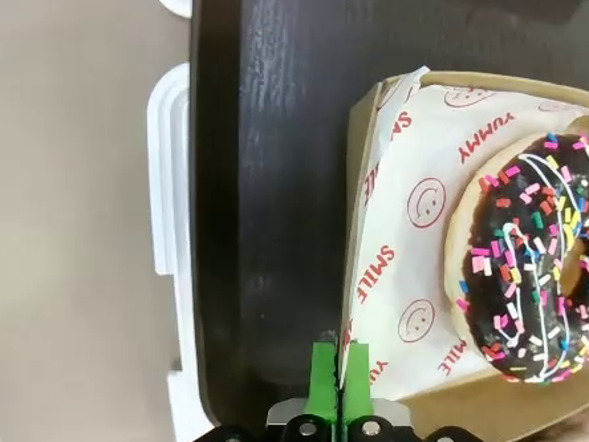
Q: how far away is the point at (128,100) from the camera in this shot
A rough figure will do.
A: 40 centimetres
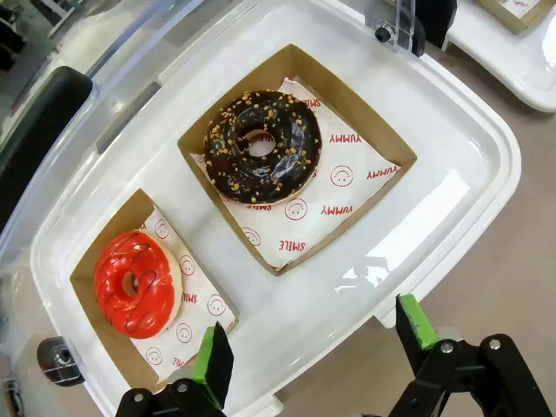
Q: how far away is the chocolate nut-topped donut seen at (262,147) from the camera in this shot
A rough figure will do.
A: 24 centimetres
